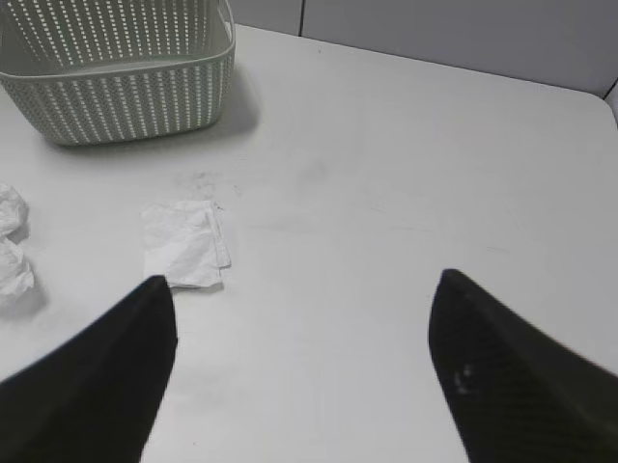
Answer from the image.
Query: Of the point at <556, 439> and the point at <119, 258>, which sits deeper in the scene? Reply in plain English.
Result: The point at <119, 258>, I'd say.
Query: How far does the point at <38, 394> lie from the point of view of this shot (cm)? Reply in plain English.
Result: 7 cm or so.
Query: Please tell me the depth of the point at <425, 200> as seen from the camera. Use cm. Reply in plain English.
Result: It's about 46 cm away.
